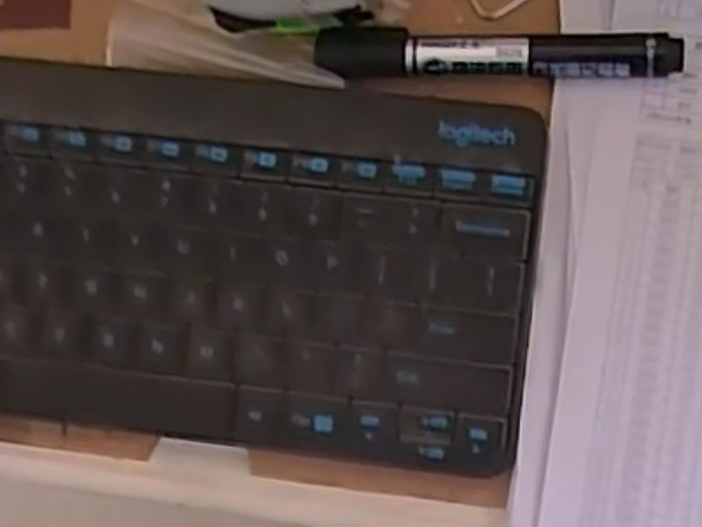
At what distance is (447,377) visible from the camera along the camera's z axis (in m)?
0.39

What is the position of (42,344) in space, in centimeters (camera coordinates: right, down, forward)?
(-11.6, 3.1, 42.2)

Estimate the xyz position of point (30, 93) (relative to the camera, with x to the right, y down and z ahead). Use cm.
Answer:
(-12.6, -6.7, 43.9)

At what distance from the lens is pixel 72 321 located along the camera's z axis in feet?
1.38

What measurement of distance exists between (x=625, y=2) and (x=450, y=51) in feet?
0.23

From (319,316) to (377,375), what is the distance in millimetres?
31

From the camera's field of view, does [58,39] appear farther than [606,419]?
Yes

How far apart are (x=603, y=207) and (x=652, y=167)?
0.02 m

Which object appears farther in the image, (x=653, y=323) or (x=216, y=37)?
(x=216, y=37)

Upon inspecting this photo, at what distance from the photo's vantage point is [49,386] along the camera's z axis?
0.42m

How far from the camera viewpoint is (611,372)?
38.6cm

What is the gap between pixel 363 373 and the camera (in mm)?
397

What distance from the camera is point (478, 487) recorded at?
402 mm

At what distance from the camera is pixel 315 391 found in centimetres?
40.0

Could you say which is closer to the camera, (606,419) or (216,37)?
(606,419)

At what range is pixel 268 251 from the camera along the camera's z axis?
1.333ft

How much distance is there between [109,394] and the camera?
41.8cm

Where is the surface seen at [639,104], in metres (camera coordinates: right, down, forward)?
(0.110, -0.061, 0.398)

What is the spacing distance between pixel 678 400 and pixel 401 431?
102 mm

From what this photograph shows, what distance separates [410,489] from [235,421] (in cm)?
7.0
